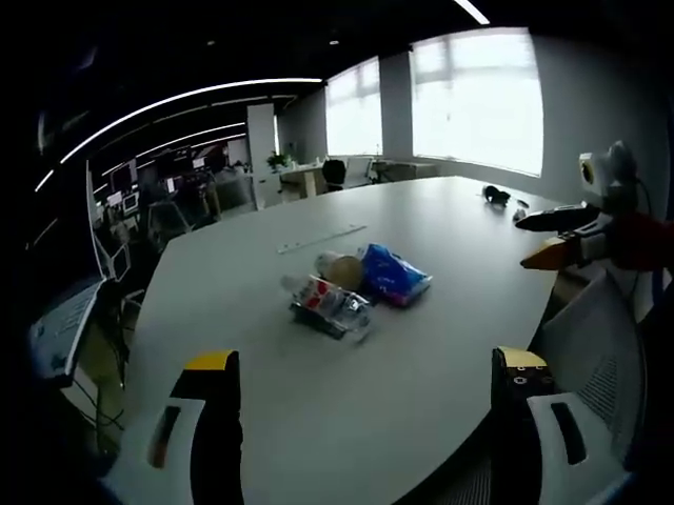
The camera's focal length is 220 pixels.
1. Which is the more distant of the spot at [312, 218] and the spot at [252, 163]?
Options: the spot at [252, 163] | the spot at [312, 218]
the spot at [252, 163]
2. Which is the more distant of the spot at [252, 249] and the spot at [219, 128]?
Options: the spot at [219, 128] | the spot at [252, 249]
the spot at [219, 128]
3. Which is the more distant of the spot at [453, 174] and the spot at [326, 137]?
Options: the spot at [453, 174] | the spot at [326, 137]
the spot at [326, 137]
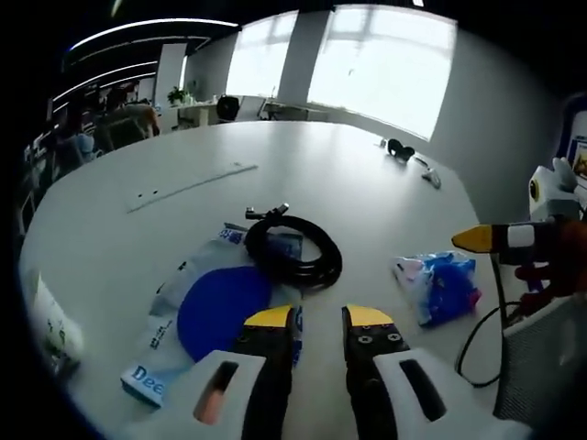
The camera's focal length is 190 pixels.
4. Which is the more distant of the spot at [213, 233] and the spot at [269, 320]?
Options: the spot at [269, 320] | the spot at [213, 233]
the spot at [213, 233]
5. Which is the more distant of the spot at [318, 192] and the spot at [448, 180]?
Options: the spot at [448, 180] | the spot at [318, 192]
the spot at [448, 180]
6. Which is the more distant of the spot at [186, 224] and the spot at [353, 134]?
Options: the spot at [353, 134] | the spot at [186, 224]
the spot at [353, 134]
